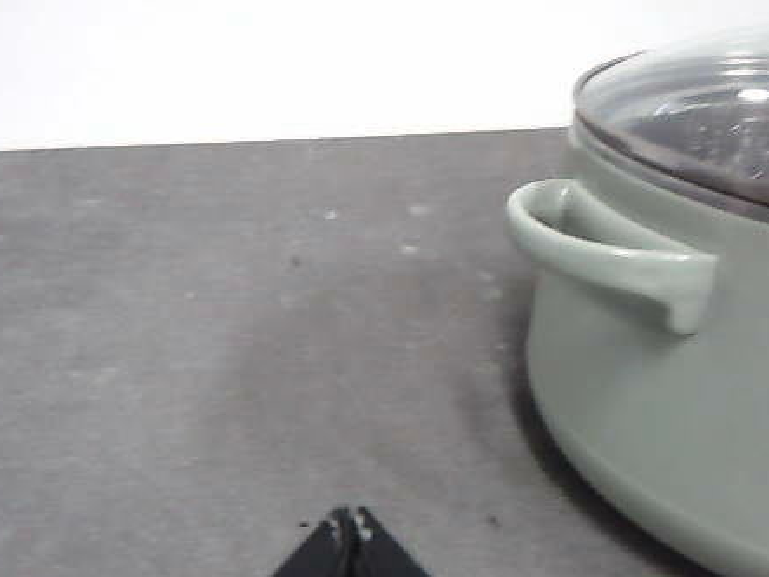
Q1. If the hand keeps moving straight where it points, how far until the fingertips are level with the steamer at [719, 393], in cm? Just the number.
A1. 9.5

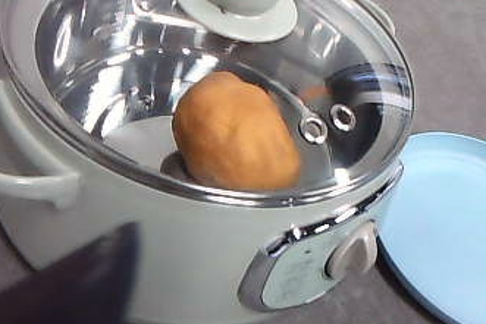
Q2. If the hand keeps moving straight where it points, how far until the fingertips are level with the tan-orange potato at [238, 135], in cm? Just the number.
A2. 24.1

